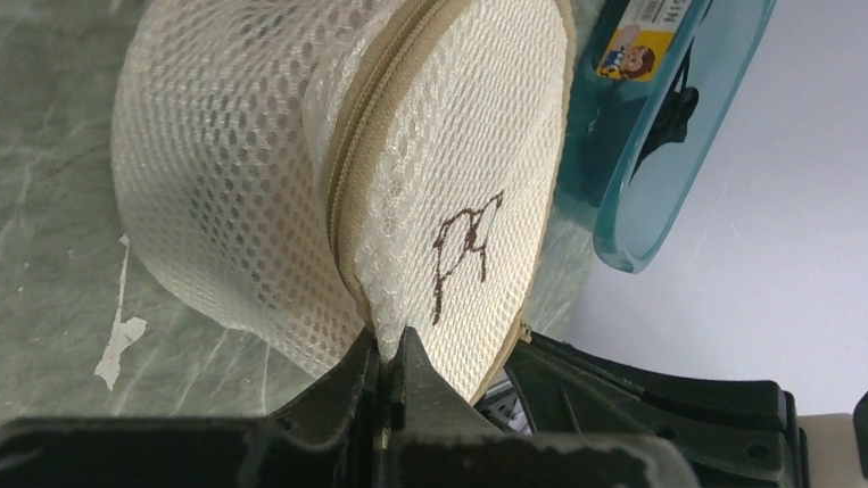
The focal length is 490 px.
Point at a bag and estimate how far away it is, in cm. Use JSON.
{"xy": [336, 139], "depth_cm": 11.7}
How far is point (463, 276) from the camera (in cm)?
17.4
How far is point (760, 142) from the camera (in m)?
0.59
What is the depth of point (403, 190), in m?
0.13
